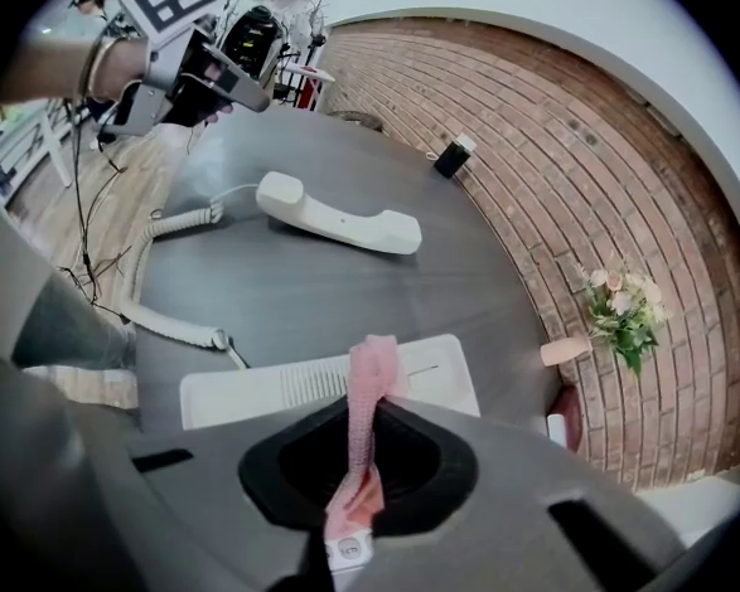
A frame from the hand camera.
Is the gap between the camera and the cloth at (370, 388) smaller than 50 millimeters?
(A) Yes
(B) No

B

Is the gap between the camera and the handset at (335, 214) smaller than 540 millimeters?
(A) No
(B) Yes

B

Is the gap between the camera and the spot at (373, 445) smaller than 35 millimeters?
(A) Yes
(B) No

B

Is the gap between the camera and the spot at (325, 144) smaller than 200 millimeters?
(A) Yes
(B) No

B

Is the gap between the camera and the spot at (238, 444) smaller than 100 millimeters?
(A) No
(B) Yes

B

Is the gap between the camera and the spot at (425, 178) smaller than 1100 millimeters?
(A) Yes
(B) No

A

